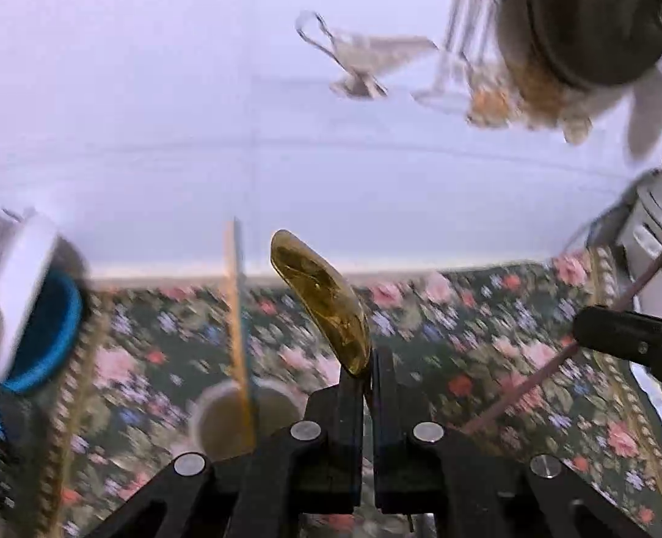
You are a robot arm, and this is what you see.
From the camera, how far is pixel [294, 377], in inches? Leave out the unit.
15

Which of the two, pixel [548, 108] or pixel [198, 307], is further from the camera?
pixel [198, 307]

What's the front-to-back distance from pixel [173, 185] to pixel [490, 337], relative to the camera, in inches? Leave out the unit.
3

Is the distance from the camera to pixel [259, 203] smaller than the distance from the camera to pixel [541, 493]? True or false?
false

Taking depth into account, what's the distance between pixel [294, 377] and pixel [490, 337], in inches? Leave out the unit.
10

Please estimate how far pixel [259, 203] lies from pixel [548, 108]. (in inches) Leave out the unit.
14

